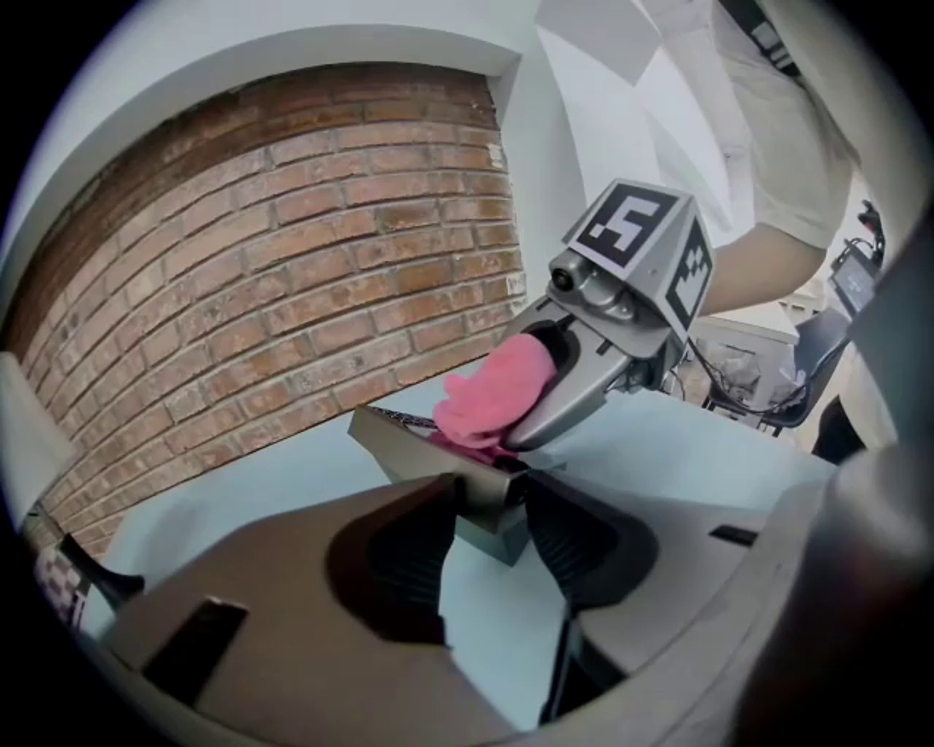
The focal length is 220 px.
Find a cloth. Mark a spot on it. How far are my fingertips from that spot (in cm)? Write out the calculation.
Where the fingertips would meet: pixel (490, 471), depth ≈ 11.0 cm
Cloth: pixel (491, 397), depth ≈ 12.7 cm
Forward = object depth − fingertip depth = 12.7 − 11.0 = 1.7 cm
Right of the fingertips ≈ 0.1 cm
Down from the fingertips ≈ -3.7 cm
Total distance = √(forward² + right² + down²) = √(1.7² + 0.1² + (-3.7)²) = 4.1 cm
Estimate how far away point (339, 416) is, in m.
0.387
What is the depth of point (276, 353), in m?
0.303
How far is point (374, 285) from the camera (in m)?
0.355
